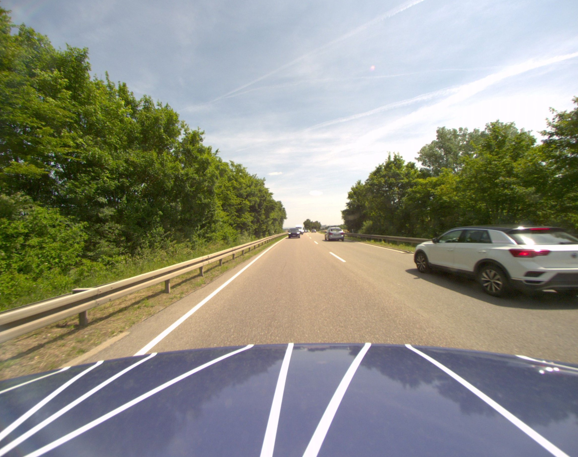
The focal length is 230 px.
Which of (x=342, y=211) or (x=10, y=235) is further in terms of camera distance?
(x=342, y=211)

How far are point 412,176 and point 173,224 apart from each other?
23.4 meters

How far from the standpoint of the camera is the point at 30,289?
5299 mm

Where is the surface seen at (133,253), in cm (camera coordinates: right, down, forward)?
(-649, 105, 961)

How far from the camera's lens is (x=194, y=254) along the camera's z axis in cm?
1145

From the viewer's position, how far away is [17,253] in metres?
6.03

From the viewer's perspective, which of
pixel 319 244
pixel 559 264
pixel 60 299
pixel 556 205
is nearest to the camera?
pixel 559 264

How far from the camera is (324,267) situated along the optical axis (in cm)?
961

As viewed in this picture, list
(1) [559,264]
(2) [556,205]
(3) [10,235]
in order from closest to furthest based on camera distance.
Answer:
1. (1) [559,264]
2. (3) [10,235]
3. (2) [556,205]

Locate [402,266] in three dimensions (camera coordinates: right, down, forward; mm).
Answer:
(4835, 1593, 9616)

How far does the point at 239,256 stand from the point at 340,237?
12.6 metres

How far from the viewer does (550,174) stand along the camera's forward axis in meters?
9.71

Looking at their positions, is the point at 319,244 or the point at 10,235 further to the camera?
the point at 319,244

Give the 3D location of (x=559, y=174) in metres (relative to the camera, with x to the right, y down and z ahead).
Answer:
(11.77, -2.35, 9.82)

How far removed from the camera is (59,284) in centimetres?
570

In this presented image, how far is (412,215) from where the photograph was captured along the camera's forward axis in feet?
75.9

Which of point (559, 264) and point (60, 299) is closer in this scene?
point (559, 264)

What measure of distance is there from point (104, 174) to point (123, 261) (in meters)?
3.25

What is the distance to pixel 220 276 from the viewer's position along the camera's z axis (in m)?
8.25

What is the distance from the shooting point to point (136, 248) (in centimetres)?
984

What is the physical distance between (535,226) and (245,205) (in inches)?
834

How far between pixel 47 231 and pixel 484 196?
66.1 ft

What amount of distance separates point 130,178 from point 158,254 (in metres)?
3.41
